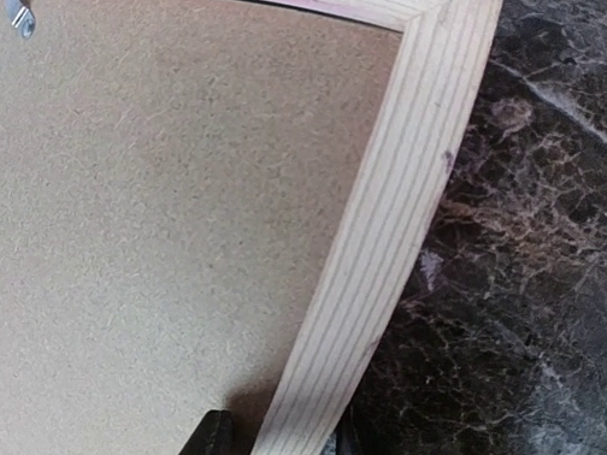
How far away from the viewer does pixel (284,303) sit? Tell me briefly.
Answer: Roughly 0.09 m.
Pixel (599,264) or pixel (90,34): which one is nearer the camera? Tell me briefly.
Answer: pixel (599,264)
Compute the depth of pixel (517,4) in camera coordinates. Tell me briefly.
Answer: Estimated at 0.07 m.
Which one is deeper in the image, pixel (389,236) or pixel (161,290)? Tell me briefly.
Answer: Pixel (161,290) is more distant.
So is pixel (466,377) further from the camera than 0.2 m, would you say? (yes/no)
Answer: no
Judging from the image, how far is pixel (161,290) from pixel (284,303)? Tell me briefly.
Answer: Just about 0.03 m.
